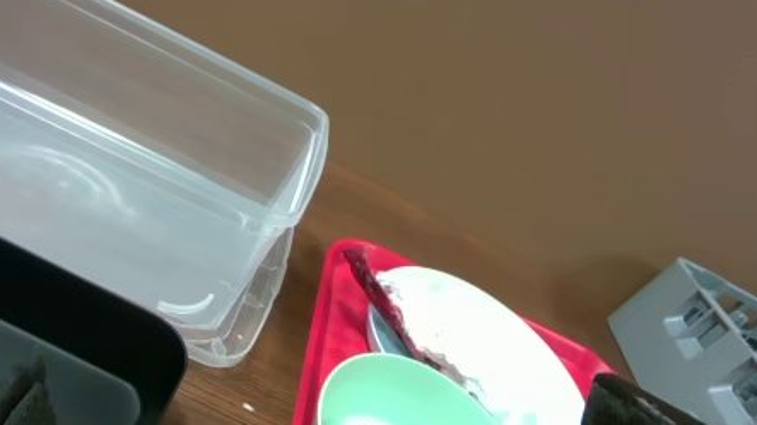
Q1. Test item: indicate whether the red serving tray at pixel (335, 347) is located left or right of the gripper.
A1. right

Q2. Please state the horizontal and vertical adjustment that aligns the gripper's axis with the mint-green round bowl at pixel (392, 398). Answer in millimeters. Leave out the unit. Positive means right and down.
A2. 42, 166

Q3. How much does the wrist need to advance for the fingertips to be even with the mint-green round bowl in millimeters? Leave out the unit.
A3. 166

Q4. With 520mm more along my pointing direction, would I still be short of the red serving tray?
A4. no

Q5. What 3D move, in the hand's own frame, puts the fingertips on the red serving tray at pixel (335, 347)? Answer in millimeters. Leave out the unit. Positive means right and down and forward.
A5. 11, 175, 221

